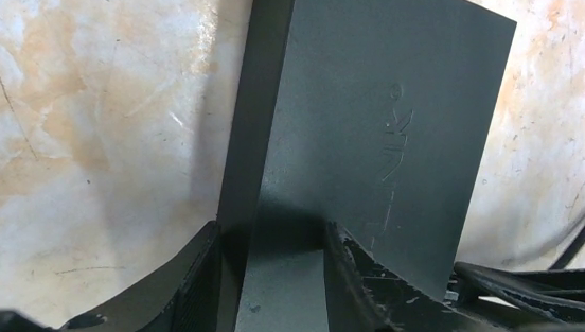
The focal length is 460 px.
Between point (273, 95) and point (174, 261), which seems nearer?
point (174, 261)

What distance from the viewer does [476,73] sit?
16.8 centimetres

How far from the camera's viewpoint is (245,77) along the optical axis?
0.144 metres

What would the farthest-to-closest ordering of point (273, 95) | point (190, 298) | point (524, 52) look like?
point (524, 52) → point (273, 95) → point (190, 298)

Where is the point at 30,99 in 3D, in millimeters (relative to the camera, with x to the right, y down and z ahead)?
(-70, -18, 118)

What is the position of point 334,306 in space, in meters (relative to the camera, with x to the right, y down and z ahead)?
(0.010, 0.035, 0.114)

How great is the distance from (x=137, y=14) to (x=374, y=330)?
0.106m

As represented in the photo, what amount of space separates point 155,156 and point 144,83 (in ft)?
0.073

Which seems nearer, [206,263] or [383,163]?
[206,263]

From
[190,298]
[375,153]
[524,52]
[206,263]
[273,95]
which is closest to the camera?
[190,298]

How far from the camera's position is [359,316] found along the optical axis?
0.082 m

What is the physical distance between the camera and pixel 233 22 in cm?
14.4

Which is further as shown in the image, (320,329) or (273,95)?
(320,329)

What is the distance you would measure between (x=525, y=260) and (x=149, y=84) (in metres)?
0.239

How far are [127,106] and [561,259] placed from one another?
0.281 m

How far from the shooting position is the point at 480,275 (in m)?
0.215

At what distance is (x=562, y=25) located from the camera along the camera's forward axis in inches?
9.28

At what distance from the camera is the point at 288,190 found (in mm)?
136

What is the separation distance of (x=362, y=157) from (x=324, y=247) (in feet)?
0.107

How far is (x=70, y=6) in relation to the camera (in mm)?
119

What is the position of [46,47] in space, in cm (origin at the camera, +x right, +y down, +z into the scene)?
(-6.5, -3.1, 11.8)

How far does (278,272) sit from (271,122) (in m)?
0.046

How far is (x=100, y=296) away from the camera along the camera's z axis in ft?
0.461
